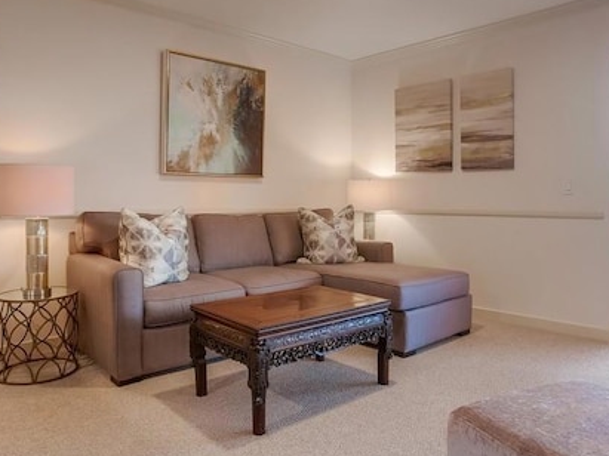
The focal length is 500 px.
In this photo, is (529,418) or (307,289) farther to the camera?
(307,289)

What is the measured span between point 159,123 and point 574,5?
3.13 meters

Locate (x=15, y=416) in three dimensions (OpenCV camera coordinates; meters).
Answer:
(-1.32, 0.86, 2.34)

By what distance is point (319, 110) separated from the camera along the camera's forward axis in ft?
15.9

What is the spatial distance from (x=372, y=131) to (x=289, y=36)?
125cm

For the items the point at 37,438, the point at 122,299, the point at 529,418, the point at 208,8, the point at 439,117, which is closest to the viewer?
the point at 529,418

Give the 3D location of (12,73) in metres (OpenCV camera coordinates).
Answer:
(-1.79, -0.95, 3.06)

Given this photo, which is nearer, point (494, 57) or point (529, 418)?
point (529, 418)

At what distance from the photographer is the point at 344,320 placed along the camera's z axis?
249cm

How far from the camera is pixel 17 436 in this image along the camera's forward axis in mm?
2156

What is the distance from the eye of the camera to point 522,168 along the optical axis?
3.89m

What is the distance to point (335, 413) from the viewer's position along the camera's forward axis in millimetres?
2370

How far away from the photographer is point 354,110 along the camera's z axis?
16.8 feet

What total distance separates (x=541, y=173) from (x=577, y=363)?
4.74 feet

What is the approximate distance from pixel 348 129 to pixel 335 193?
0.69 meters

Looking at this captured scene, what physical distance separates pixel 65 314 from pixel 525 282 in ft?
10.9

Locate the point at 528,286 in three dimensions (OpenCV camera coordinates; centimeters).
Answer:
(174, 45, 390)

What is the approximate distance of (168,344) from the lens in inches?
111

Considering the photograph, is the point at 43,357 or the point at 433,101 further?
the point at 433,101

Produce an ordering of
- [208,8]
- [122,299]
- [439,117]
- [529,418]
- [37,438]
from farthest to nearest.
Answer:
[439,117] → [208,8] → [122,299] → [37,438] → [529,418]

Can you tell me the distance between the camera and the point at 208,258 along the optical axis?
3.66 m

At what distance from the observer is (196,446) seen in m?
2.06

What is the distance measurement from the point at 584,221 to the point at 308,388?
7.72 ft
